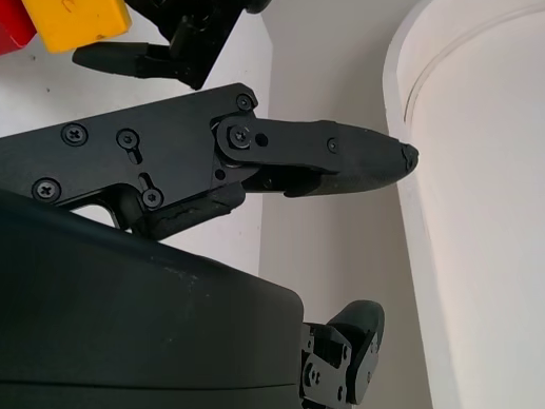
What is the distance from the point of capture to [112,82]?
0.408 metres

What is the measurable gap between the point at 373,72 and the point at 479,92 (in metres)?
0.234

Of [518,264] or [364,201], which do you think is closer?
[518,264]

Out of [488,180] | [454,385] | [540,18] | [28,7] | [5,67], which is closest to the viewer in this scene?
[28,7]

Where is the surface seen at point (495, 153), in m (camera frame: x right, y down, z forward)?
(0.344, -0.079, 0.634)

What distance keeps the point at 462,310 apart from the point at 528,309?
7.6 cm

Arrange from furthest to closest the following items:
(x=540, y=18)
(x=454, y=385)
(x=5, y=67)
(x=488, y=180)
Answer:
1. (x=540, y=18)
2. (x=488, y=180)
3. (x=454, y=385)
4. (x=5, y=67)

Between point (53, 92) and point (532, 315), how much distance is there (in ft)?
1.883

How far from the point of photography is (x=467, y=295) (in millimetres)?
544

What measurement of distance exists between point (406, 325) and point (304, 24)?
2.563ft

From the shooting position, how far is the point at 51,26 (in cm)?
22.9

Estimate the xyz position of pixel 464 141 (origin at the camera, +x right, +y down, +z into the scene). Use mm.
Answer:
(310, -101, 664)

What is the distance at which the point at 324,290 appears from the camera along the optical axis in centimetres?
63.7

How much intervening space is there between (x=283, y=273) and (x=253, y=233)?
0.289ft

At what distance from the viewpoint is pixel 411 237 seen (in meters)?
0.488

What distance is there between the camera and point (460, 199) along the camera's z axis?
2.020ft

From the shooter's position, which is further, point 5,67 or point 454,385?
point 454,385

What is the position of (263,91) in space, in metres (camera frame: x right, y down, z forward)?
(-0.021, -0.251, 0.908)

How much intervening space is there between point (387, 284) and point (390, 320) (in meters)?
0.053

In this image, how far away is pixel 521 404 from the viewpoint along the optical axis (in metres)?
0.468

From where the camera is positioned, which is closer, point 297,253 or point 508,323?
point 508,323

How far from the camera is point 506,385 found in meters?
0.481

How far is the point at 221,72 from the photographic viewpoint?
2.256 ft
